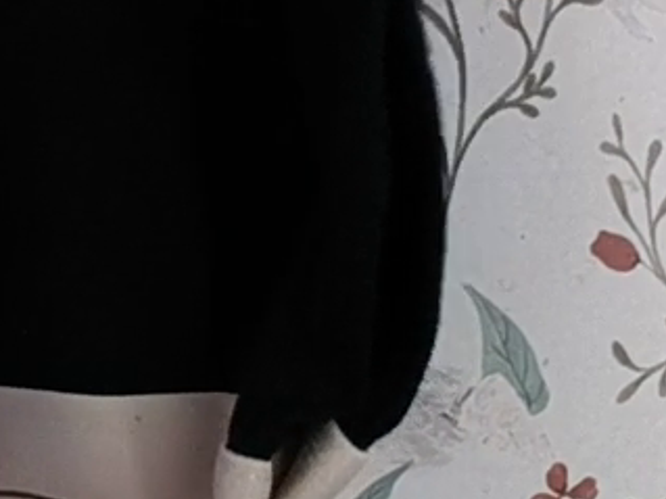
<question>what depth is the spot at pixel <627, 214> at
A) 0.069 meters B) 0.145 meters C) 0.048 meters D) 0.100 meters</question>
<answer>B</answer>
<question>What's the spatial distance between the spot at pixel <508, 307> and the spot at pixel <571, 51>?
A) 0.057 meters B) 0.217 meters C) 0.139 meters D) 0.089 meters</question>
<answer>A</answer>
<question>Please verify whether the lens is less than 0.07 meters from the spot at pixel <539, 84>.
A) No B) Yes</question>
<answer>A</answer>
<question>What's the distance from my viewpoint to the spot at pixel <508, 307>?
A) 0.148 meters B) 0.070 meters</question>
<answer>A</answer>
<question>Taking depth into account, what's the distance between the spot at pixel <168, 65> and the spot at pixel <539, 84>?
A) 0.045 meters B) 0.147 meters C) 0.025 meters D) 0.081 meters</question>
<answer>D</answer>
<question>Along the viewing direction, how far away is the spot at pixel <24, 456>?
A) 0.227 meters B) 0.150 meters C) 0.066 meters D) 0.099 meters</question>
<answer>B</answer>
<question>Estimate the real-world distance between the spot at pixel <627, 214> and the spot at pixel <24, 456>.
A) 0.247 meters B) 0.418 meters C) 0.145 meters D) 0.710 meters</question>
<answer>C</answer>
